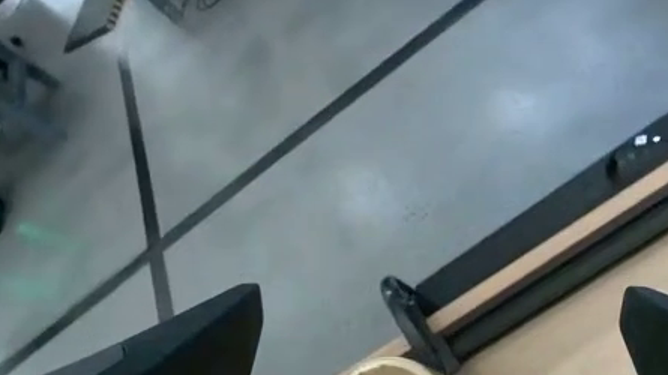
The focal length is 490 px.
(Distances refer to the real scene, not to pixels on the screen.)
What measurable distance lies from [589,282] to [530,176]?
1.022 metres

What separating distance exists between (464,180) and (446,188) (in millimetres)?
55

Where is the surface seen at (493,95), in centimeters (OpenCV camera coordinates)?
(47.4, -27.4, 142.4)

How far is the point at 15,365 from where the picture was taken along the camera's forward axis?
2.172 m

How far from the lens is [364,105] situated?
1691 mm

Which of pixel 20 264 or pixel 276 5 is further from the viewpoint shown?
pixel 20 264

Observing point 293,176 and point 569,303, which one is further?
point 293,176

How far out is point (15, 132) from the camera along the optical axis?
130.18 inches

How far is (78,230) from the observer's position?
237.4 centimetres

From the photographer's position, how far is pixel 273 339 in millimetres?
1441

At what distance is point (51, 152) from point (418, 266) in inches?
96.42

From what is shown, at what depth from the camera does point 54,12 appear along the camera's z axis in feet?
12.567

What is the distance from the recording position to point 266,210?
1.717m

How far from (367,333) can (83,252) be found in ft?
5.108

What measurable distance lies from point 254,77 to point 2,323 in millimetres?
1670

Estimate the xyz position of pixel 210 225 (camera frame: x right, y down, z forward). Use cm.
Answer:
(-44.9, 14.4, 184.9)

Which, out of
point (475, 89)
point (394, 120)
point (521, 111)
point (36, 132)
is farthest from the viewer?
point (36, 132)

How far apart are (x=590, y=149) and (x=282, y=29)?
1.443 metres

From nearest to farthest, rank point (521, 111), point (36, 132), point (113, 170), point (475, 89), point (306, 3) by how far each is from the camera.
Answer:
point (521, 111) < point (475, 89) < point (306, 3) < point (113, 170) < point (36, 132)

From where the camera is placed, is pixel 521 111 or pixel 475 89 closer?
pixel 521 111

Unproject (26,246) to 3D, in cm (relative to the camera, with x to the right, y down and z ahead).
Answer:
(-154.1, 30.5, 258.9)

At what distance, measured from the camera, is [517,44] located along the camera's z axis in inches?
57.69

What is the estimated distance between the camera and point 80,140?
2768 mm
